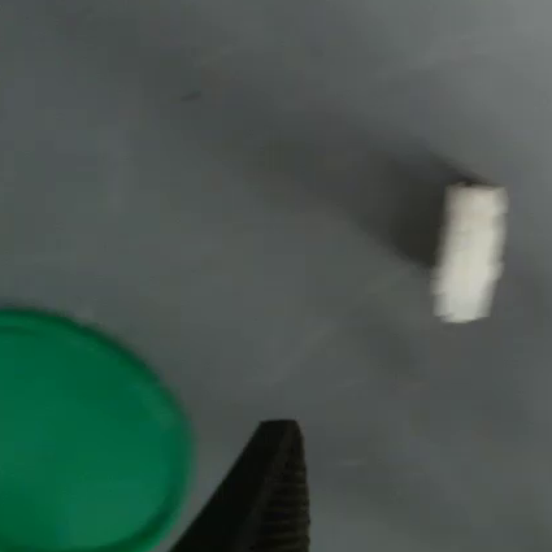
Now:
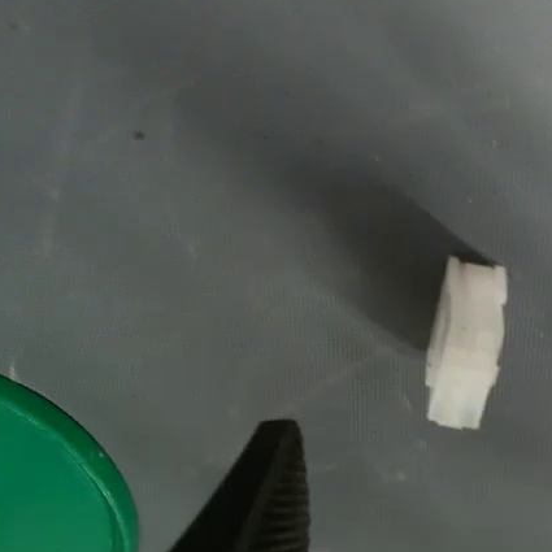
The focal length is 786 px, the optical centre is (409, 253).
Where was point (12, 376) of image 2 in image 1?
[87, 316]
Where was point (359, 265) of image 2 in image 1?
[375, 199]
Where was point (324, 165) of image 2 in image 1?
[342, 114]
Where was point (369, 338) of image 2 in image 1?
[387, 263]
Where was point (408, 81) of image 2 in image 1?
[408, 37]
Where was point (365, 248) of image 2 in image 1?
[380, 184]
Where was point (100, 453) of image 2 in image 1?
[162, 382]
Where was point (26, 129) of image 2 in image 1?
[94, 98]
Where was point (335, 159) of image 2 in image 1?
[351, 108]
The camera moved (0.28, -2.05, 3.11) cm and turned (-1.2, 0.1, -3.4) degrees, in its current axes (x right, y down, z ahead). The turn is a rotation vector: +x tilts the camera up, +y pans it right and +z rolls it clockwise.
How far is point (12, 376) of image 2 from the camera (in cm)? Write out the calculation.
Same point in image 1: (87, 316)
Lens distortion: small
Corrected for the turn = (87, 316) rotated by (1.2, -0.1, 3.4) degrees = (83, 280)
Parallax in y = 280 − 376 = -96 px
Pixels from centre = 280 − 253 = 27 px
Depth = (focal length × move down − pixels from centre × move ahead) ÷ parallax = (786 × (-2.05) − 27 × 3.11) ÷ (-96) = (-1611.3 − 83.97) ÷ (-96) = -1695.27 ÷ (-96) = 17.7 cm
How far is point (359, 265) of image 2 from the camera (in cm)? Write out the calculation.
Same point in image 1: (375, 199)
Lens distortion: small
Corrected for the turn = (375, 199) rotated by (1.2, -0.1, 3.4) degrees = (377, 180)
Parallax in y = 180 − 265 = -85 px
Pixels from centre = 180 − 253 = -73 px
Depth = (focal length × move down − pixels from centre × move ahead) ÷ parallax = (786 × (-2.05) − (-73) × 3.11) ÷ (-85) = (-1611.3 − (-227.03)) ÷ (-85) = -1384.27 ÷ (-85) = 16.3 cm
